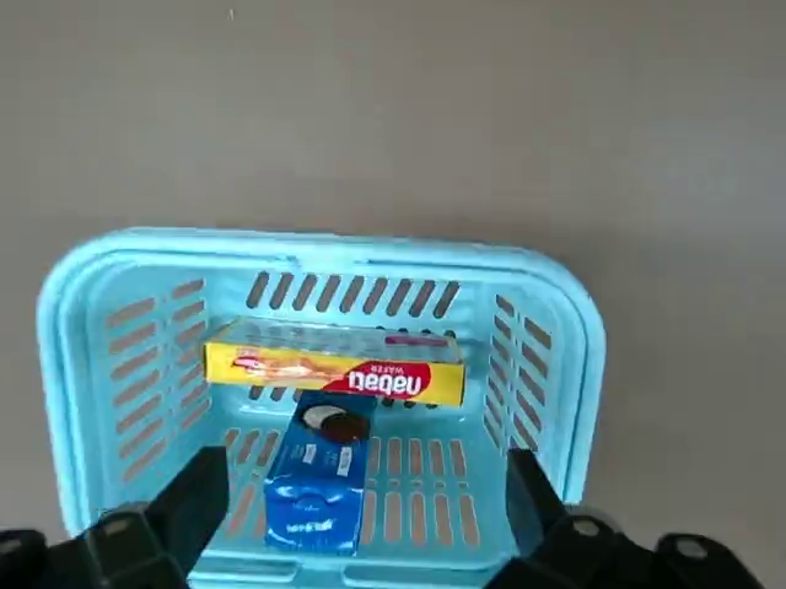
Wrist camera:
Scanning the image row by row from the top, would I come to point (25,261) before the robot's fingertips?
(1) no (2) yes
2
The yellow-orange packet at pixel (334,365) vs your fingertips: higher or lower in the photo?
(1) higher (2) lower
1
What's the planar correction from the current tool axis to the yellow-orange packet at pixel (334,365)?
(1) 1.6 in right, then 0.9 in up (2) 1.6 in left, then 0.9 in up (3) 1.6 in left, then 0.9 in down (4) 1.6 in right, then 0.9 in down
3
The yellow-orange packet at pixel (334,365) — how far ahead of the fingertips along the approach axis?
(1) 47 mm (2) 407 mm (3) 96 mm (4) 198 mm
4
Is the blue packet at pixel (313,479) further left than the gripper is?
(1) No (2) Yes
2
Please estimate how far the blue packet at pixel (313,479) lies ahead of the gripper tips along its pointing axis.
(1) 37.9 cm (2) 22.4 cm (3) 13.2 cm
3
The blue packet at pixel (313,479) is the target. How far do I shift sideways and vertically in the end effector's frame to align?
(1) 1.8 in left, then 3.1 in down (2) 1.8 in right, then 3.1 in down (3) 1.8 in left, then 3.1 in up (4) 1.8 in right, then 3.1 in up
1
